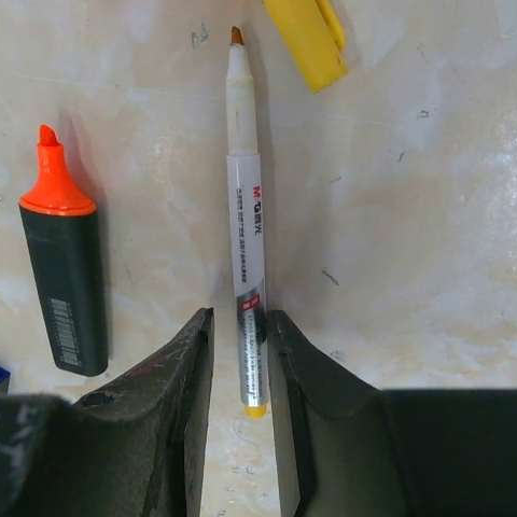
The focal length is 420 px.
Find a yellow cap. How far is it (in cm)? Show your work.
Pixel: (309, 26)
Opposite edges: (288, 47), (338, 20)
Apparent size = sqrt((338 - 288)^2 + (47 - 20)^2) = 57 px
Actual size: about 1.4 cm
Distance = focal length * actual size / apparent size = 420 * 1.4 / 57 = 10.3 cm
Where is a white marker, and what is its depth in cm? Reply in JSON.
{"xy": [242, 129], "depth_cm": 12.0}
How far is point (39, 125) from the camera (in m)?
0.144
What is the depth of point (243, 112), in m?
0.118
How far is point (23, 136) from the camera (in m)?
0.147
